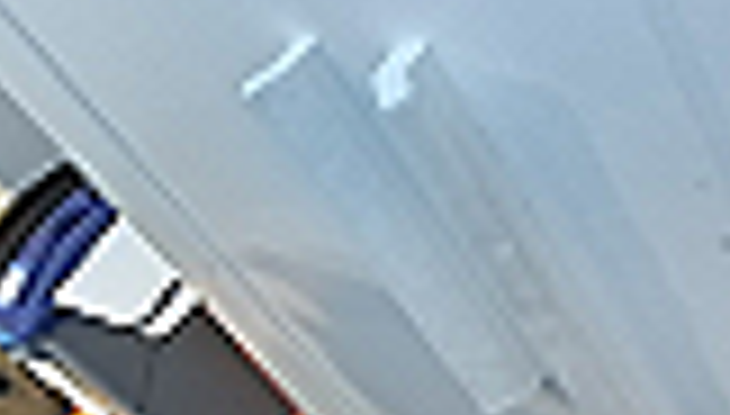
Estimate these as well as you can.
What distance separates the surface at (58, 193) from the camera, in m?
I'd estimate 1.735 meters.
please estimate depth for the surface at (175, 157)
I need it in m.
0.473 meters or so.
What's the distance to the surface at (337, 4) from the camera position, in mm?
It's roughly 265 millimeters from the lens.
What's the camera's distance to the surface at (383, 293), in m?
0.436 meters or so.
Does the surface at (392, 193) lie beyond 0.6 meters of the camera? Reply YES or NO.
NO
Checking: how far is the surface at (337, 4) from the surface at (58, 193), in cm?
162.3 centimeters
